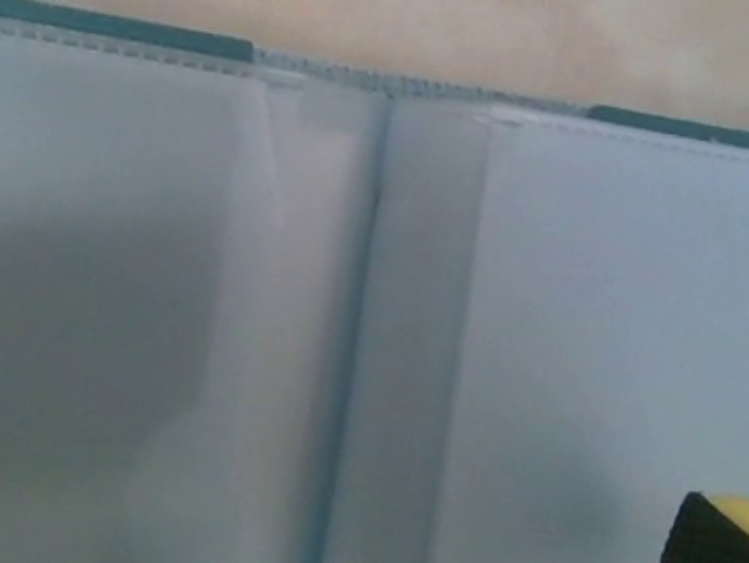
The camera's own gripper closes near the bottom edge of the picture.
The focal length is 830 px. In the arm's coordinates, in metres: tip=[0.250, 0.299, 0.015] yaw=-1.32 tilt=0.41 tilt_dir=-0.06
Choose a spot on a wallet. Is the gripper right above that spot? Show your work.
Wallet: at (280, 385)
Going straight down, the gripper lands at: (263, 518)
Offset right in the image ≈ 0.003 m
Offset up in the image ≈ 0.016 m
Image right, in the arm's axes = (cos(yaw), sin(yaw)) = (cos(-1.32), sin(-1.32)) = (0.248, -0.969)
Image up, in the arm's axes = (-sin(yaw), cos(yaw)) = (0.969, 0.248)
Move = offset right × image right + offset up × image up = 0.003 × (0.248, -0.969) + 0.016 × (0.969, 0.248) = (0.016, 0.001) m
Target = tip + move = (0.250, 0.299) + (0.016, 0.001) = (0.266, 0.300) m
Length of the move = √(0.016² + 0.001²) = 0.016 m
Lined up (within 0.02 m)? 0.016 < 0.02, so yes
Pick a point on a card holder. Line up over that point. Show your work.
Card holder: at (66, 293)
Going straight down, the gripper lands at: (263, 518)
Offset right in the image ≈ -0.022 m
Offset up in the image ≈ 0.028 m
Image right, in the arm's axes = (cos(yaw), sin(yaw)) = (cos(-1.32), sin(-1.32)) = (0.248, -0.969)
Image up, in the arm's axes = (-sin(yaw), cos(yaw)) = (0.969, 0.248)
Move = offset right × image right + offset up × image up = -0.022 × (0.248, -0.969) + 0.028 × (0.969, 0.248) = (0.022, 0.028) m
Target = tip + move = (0.250, 0.299) + (0.022, 0.028) = (0.272, 0.327) m
Length of the move = √(0.022² + 0.028²) = 0.036 m
Lined up to begin with (within 0.02 m)? 0.036 ≥ 0.02, so no
